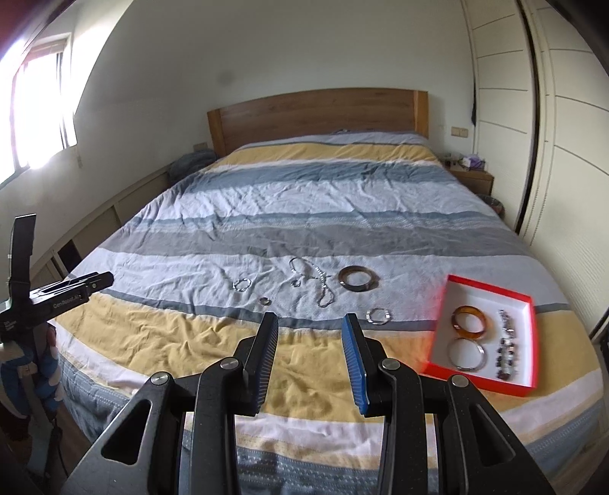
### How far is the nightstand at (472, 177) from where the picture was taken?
~1.38 m

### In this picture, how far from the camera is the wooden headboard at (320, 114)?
~1.60 m

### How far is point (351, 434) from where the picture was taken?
~0.24 m

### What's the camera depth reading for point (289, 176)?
~1.12 m

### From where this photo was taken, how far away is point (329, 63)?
~1.37 m

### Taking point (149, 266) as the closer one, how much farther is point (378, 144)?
~0.78 m

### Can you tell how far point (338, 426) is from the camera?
~0.25 m

